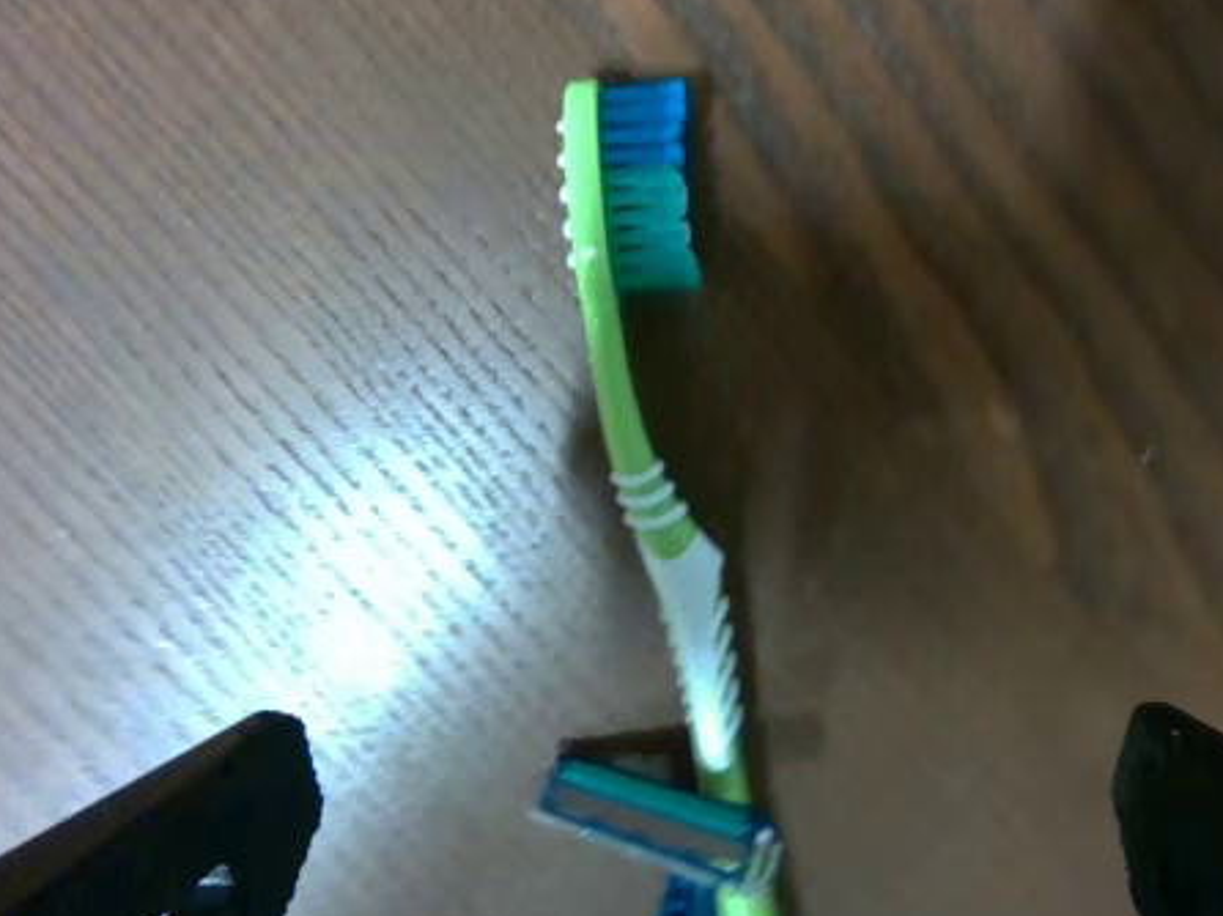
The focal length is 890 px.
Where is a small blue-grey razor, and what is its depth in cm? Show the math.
Position in the image: (689, 832)
Edges: (651, 860), (672, 789)
Span in the image = √((672 - 651)² + (860 - 789)²) = 74 px
Physical span ≈ 1.1 cm
Distance from the camera = focal length × physical span / span in the image = 890 × 1.1 / 74 = 13.2 cm
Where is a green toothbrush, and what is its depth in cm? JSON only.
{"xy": [621, 127], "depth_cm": 12.7}
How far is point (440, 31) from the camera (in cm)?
13.2
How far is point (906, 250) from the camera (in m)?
0.135
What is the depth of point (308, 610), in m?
0.152
